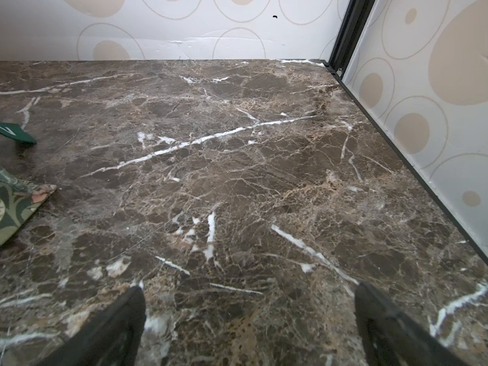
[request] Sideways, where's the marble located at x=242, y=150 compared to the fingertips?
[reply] left 10mm
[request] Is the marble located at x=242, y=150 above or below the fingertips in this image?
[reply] above
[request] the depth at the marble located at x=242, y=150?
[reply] ~245mm
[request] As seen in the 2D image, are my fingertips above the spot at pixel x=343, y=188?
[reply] no
